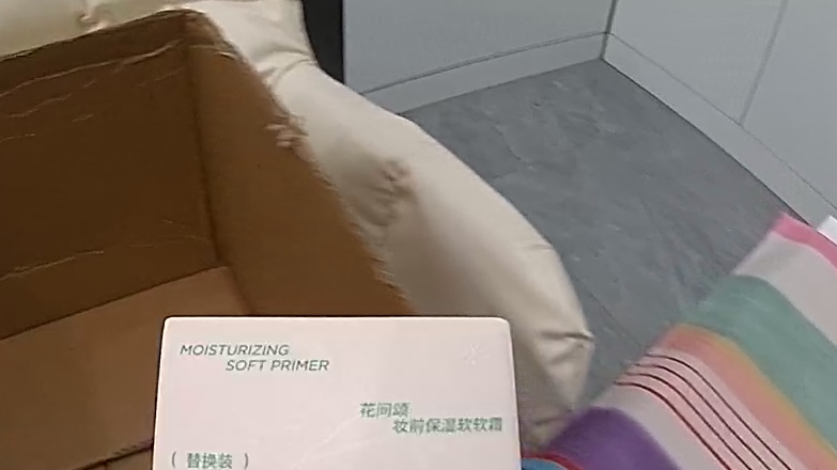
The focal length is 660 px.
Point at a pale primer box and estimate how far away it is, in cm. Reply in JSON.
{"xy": [335, 464], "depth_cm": 8.6}
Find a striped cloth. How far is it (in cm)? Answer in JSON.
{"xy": [780, 464], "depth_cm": 34.1}
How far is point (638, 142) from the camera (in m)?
1.281
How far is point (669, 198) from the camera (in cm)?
117.5
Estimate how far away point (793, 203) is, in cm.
114.1
